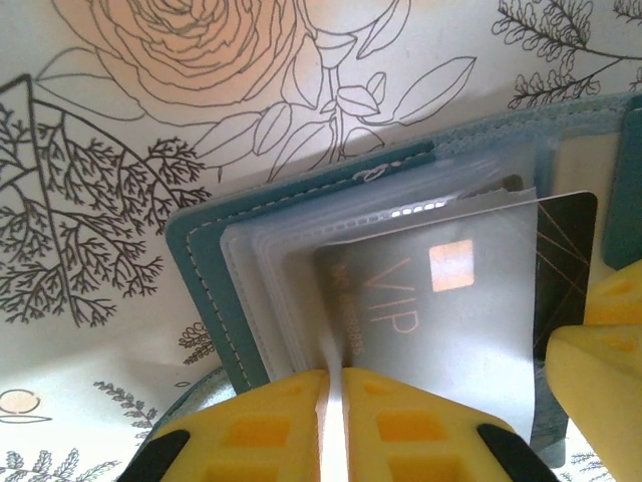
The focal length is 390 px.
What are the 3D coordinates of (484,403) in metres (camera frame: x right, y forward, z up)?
(0.042, 0.102, -0.042)

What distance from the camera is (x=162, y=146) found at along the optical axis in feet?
0.231

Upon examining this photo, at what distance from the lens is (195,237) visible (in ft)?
0.250

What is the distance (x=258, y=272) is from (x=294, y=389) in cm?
2.5

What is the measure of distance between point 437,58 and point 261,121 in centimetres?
3.8

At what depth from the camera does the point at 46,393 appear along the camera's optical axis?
8.5cm

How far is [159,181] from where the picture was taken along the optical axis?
7.3 cm

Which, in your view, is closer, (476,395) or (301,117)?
(301,117)

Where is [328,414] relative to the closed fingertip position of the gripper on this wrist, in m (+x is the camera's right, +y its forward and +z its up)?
(-0.001, 0.004, -0.009)

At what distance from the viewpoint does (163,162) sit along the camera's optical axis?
0.235 ft

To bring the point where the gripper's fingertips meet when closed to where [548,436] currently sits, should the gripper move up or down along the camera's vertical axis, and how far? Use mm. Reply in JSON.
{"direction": "down", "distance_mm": 21}

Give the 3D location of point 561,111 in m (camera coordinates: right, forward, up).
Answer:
(0.052, 0.085, 0.029)

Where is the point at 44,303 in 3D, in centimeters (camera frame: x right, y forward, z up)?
(-5.5, 7.7, -1.2)

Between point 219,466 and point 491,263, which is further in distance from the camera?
point 491,263

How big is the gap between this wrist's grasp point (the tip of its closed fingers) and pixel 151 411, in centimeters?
4.5

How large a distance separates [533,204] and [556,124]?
0.020m

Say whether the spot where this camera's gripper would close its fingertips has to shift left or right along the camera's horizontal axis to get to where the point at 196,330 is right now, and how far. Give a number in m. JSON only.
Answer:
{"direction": "left", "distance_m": 0.031}

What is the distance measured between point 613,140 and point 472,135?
3.3 centimetres

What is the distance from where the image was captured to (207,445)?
0.061m

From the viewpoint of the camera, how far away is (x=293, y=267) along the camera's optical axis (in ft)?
0.250

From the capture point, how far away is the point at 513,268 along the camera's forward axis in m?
0.084

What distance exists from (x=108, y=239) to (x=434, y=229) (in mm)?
64

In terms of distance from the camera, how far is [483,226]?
8.1cm

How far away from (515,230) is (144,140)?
7.5 cm

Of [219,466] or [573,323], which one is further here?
[573,323]
